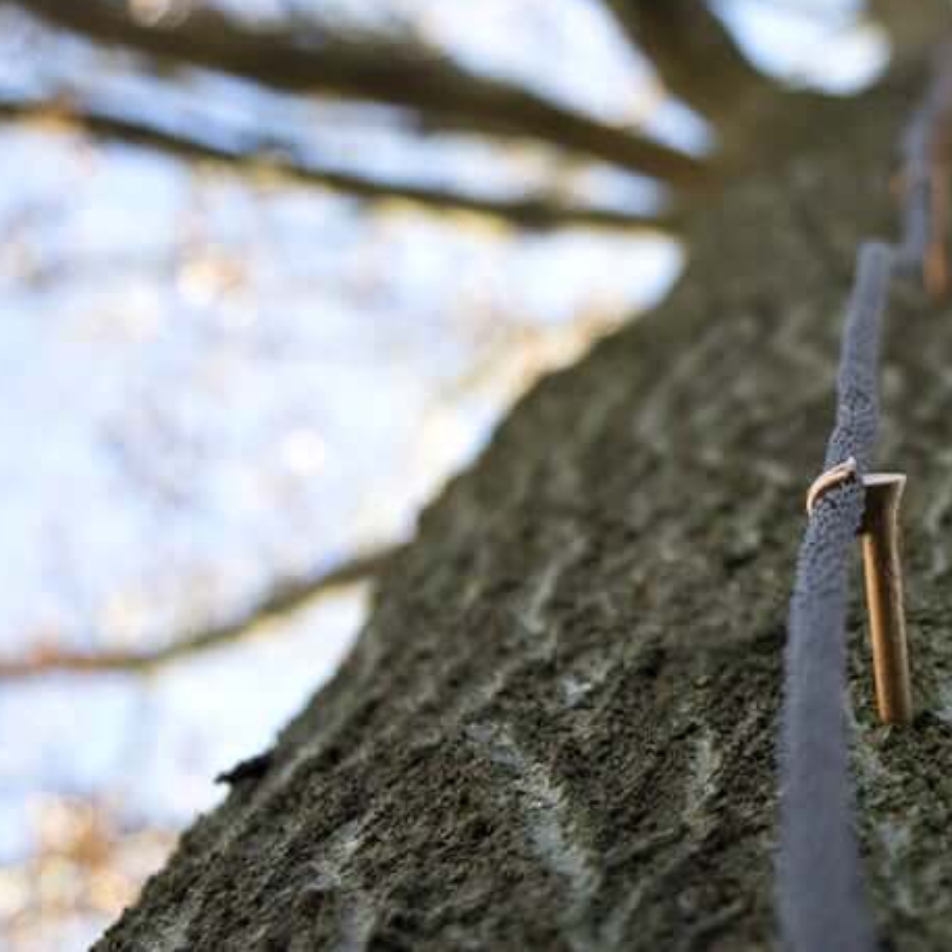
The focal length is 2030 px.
Input: How far into the scene is the gray fabric strap, counting from the camera in cm? No need to be exact. Spell it out.
Output: One hundred five centimetres.
